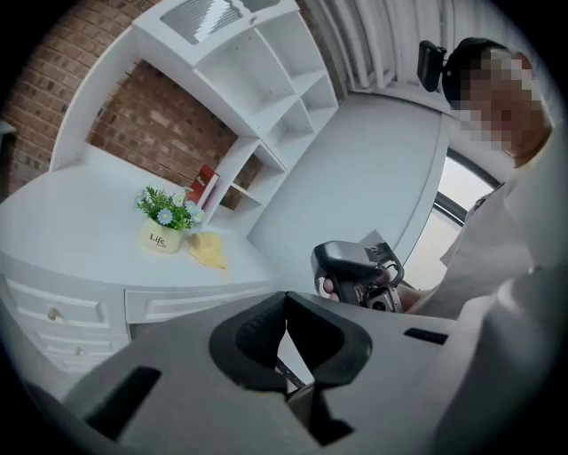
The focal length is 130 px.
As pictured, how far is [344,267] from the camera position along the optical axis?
14.6 centimetres

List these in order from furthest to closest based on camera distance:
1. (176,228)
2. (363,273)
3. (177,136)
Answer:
(177,136) → (176,228) → (363,273)

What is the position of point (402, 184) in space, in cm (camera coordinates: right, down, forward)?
(79.2, -28.3, 71.4)

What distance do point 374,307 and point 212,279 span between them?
16.13 inches

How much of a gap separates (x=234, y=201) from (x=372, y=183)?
100.7 cm

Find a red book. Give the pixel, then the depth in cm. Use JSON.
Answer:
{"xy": [205, 185], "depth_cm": 56.2}

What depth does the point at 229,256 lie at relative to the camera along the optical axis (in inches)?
21.48

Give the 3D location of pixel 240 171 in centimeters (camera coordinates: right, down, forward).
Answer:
(-31.7, -39.7, 89.7)

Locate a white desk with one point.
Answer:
(71, 209)

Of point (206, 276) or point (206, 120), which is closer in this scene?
point (206, 276)

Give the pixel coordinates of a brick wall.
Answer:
(146, 133)

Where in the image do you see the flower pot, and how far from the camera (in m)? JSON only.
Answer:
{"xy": [161, 237], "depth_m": 0.282}

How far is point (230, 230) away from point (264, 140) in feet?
1.769

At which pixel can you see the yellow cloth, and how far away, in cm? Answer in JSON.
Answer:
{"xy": [209, 251], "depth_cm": 44.3}

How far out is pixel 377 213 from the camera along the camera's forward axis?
2.504 feet

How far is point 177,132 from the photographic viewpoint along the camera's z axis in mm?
511

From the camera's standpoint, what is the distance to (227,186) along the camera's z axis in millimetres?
599

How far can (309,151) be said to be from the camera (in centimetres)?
105.6

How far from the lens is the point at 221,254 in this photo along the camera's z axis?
491 millimetres

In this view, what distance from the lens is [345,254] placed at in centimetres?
14.7

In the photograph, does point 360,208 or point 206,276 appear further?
point 360,208

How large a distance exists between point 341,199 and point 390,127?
2.635 feet
